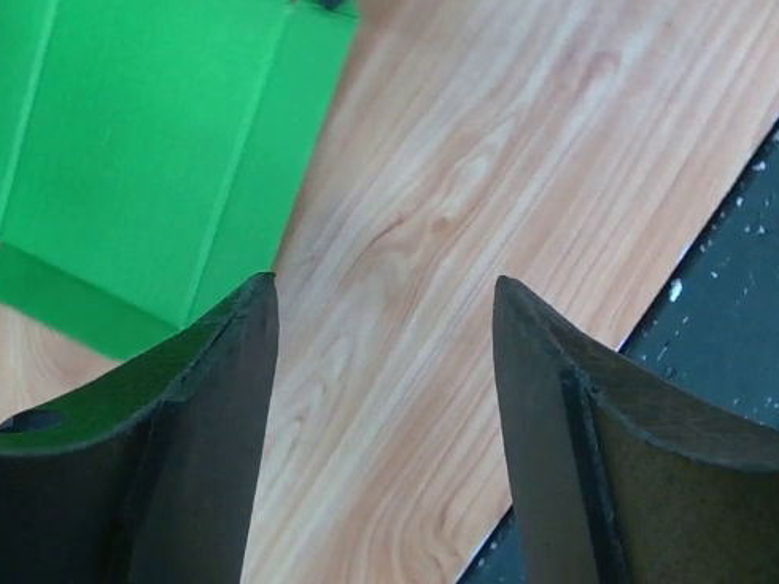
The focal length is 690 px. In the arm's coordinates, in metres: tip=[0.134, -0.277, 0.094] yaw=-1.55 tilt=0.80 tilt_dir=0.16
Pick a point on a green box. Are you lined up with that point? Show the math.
Green box: pixel (34, 73)
Going straight down, the gripper lands at: (420, 235)
Gap right in the image: about -0.132 m
Gap up in the image: about 0.054 m
Image right, in the arm's axes = (cos(yaw), sin(yaw)) = (cos(-1.55), sin(-1.55)) = (0.021, -1.000)
Image up, in the arm's axes = (-sin(yaw), cos(yaw)) = (1.000, 0.021)
Move = gap right * image right + gap up * image up = -0.132 * (0.021, -1.000) + 0.054 * (1.000, 0.021) = (0.051, 0.133) m
Goal = tip + move = (0.134, -0.277) + (0.051, 0.133) = (0.185, -0.144) m
Distance to move = sqrt(0.051^2 + 0.133^2) = 0.142 m
Lined up (within 0.02 m)? 0.142 >= 0.02, so no
